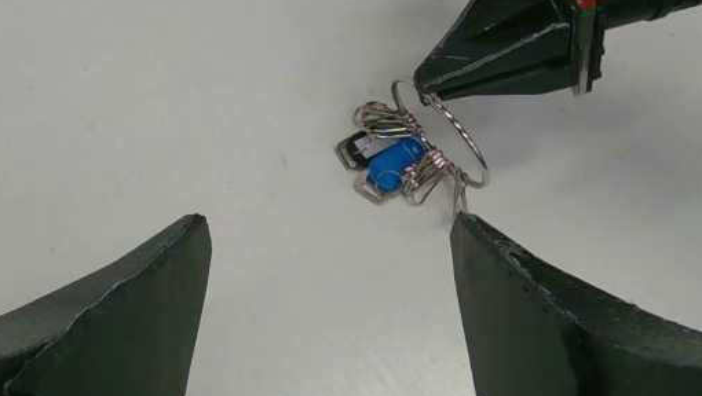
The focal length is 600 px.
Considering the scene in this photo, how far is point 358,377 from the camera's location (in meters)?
0.315

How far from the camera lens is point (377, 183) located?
36.9 centimetres

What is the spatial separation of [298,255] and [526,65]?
0.536 ft

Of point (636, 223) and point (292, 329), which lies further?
point (636, 223)

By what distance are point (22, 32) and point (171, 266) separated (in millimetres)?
361

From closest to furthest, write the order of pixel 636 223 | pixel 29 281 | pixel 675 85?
pixel 29 281, pixel 636 223, pixel 675 85

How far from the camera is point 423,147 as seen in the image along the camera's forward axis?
0.386 m

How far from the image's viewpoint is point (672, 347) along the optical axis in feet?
0.229

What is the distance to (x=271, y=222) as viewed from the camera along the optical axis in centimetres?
35.2

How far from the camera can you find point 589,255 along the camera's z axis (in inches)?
14.82

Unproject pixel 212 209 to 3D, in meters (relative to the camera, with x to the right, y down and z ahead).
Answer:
(-0.081, 0.007, 0.350)

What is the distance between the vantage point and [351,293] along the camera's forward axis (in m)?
0.338

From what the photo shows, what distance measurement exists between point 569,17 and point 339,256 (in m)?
0.177

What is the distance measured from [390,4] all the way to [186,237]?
1.261 ft

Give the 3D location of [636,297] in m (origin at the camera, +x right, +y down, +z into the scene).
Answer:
(0.172, 0.060, 0.367)

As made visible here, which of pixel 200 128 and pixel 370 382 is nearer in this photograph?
pixel 370 382

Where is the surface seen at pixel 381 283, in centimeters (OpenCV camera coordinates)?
(1.7, 4.8, 34.4)

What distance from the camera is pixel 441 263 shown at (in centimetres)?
35.7

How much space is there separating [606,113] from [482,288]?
36.9 cm

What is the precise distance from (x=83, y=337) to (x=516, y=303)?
65mm

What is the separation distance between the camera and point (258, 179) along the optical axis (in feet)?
1.199

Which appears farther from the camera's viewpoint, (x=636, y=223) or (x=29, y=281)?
(x=636, y=223)

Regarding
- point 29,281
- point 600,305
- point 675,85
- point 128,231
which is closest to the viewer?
point 600,305
